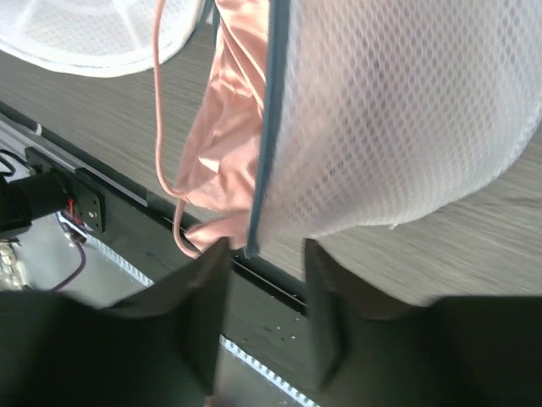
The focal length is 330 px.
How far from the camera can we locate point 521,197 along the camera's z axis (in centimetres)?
19.5

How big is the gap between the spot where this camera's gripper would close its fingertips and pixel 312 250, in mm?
31

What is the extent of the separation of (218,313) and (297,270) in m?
0.20

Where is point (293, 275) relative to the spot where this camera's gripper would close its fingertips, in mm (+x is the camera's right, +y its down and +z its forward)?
(23, 52, 170)

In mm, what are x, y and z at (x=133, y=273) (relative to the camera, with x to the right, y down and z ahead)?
(-207, 105, 493)

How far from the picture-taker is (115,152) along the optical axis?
41.0 centimetres

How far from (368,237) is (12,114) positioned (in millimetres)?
612

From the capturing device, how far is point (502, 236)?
0.680ft

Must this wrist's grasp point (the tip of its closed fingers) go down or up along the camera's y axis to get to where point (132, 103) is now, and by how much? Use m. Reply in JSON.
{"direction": "up", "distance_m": 0.126}

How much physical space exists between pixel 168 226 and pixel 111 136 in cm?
13.0

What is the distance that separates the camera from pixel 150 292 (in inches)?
3.23

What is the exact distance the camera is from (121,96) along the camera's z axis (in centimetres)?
36.5

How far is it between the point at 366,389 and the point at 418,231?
195 mm

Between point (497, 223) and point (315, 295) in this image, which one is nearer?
point (315, 295)

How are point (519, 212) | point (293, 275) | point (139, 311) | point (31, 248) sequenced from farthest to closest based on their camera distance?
point (31, 248) > point (293, 275) > point (519, 212) > point (139, 311)

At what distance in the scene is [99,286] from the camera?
58.5 centimetres

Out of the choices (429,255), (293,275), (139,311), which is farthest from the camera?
(293,275)

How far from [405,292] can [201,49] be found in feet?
0.86

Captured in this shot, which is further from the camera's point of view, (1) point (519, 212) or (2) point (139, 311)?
(1) point (519, 212)

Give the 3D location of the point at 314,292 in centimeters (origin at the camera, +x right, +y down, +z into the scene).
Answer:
(1.4, 3.0, 11.1)

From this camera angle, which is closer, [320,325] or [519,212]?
[320,325]

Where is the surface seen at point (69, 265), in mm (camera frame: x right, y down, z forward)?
(-386, 119, 627)

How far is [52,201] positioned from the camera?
1.553 ft

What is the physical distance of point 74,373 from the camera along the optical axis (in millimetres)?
39

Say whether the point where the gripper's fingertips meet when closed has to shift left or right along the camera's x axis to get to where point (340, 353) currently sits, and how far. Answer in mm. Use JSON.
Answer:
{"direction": "right", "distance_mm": 17}

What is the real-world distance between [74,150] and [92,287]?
0.27 m

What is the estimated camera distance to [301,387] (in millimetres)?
371
